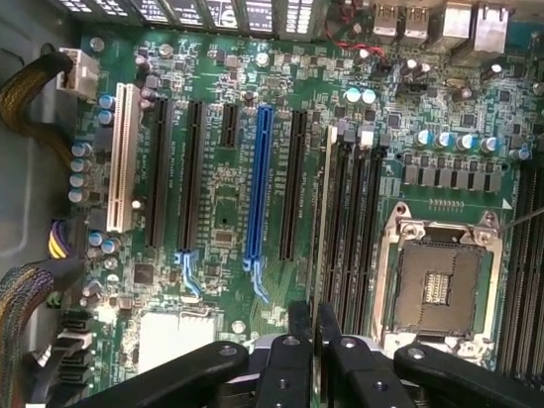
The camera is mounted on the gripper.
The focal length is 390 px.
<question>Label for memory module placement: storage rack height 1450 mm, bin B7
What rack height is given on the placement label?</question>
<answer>1450 mm</answer>
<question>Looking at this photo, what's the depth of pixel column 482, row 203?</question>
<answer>237 millimeters</answer>
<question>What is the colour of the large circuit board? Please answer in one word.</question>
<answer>Green</answer>
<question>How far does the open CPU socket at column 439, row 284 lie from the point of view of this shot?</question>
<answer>240 millimeters</answer>
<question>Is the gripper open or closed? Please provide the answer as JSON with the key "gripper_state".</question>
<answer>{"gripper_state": "closed"}</answer>
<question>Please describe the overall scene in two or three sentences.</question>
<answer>The photo shows a computer motherboard installed in a metal case, with several expansion slots, memory slots and a CPU socket visible. Bundles of cables run along the left side. A black robotic gripper reaches in from the bottom of the view.</answer>
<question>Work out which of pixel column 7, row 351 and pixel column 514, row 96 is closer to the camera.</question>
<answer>pixel column 7, row 351</answer>
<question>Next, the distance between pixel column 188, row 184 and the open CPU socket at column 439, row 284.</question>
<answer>165 millimeters</answer>
